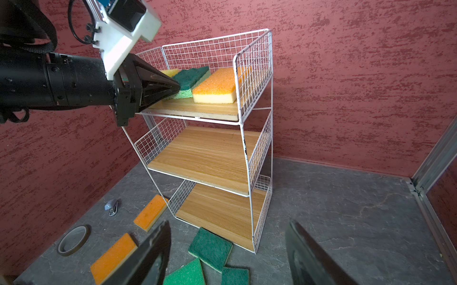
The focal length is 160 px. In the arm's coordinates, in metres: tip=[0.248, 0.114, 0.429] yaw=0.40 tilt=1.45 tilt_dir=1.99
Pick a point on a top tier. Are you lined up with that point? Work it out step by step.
Top tier: at (245, 49)
Where the gripper would land if lowered straight down: below the picture
Error right in the picture ≈ 0.038 m
Error up in the picture ≈ 0.173 m
Picture right, in the arm's axes = (cos(yaw), sin(yaw)) = (cos(0.40), sin(0.40)) = (0.921, 0.389)
Picture up, in the arm's axes = (-sin(yaw), cos(yaw)) = (-0.389, 0.921)
Move = error right * picture right + error up * picture up = 0.038 * (0.921, 0.389) + 0.173 * (-0.389, 0.921) = (-0.032, 0.174) m
Target = tip + move = (0.248, 0.114) + (-0.032, 0.174) = (0.216, 0.288) m
Distance to move = sqrt((-0.032)^2 + 0.174^2) = 0.177 m
Lined up (within 0.02 m)? 0.177 >= 0.02, so no
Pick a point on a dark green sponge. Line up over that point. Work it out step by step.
Dark green sponge: at (210, 247)
Where the gripper would land if lowered straight down: below the picture
Error right in the picture ≈ -0.111 m
Error up in the picture ≈ 0.172 m
Picture right, in the arm's axes = (cos(yaw), sin(yaw)) = (cos(0.40), sin(0.40)) = (0.921, 0.389)
Picture up, in the arm's axes = (-sin(yaw), cos(yaw)) = (-0.389, 0.921)
Move = error right * picture right + error up * picture up = -0.111 * (0.921, 0.389) + 0.172 * (-0.389, 0.921) = (-0.169, 0.115) m
Target = tip + move = (0.248, 0.114) + (-0.169, 0.115) = (0.079, 0.229) m
Distance to move = sqrt((-0.169)^2 + 0.115^2) = 0.204 m
Lined up before moving (within 0.02 m)? 0.204 >= 0.02, so no
